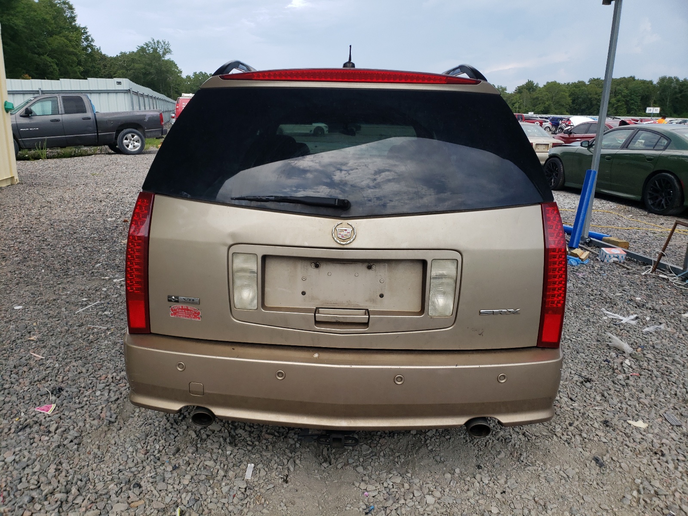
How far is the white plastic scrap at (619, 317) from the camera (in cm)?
415.2
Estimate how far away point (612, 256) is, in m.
5.796
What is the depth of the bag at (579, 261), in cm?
566.6
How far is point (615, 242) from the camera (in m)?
6.383
